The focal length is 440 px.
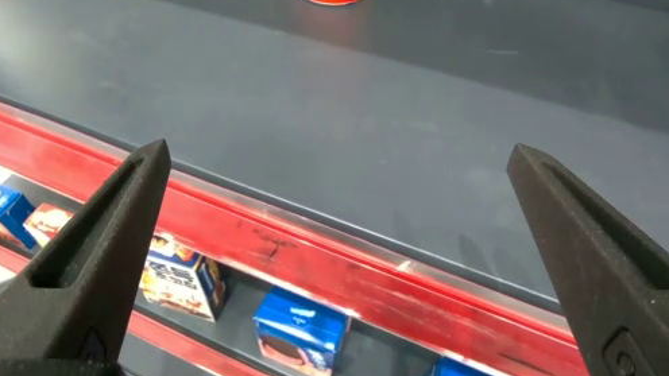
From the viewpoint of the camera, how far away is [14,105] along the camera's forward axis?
0.258m

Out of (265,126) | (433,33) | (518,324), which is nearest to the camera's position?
(518,324)

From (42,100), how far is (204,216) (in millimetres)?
128

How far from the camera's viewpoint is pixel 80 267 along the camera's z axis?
0.080 m

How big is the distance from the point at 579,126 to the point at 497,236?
0.111 meters

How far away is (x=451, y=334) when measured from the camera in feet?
0.782

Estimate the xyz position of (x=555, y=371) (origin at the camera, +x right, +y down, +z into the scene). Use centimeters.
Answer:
(10.9, 9.1, 22.8)

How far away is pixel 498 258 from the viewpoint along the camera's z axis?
23.0 centimetres

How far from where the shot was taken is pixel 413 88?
0.985 ft

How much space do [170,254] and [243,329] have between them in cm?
14.3

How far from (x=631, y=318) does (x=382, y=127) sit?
20.8cm

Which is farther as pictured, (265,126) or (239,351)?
(239,351)

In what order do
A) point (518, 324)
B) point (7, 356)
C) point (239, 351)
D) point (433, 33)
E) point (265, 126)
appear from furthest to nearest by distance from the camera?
point (239, 351)
point (433, 33)
point (265, 126)
point (518, 324)
point (7, 356)

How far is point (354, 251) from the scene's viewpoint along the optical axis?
0.752ft

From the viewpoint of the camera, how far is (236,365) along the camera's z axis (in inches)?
21.64

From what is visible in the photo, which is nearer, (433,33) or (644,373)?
(644,373)

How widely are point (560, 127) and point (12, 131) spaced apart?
1.126 feet

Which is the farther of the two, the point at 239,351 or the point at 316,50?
the point at 239,351

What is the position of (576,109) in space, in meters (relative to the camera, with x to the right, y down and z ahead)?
(0.159, -0.052, 0.299)

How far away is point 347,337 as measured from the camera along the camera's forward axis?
56.0 centimetres

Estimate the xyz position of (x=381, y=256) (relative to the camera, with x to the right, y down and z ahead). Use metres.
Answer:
(0.023, 0.035, 0.228)

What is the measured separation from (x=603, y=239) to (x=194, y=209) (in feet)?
0.678

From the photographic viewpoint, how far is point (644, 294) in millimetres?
79
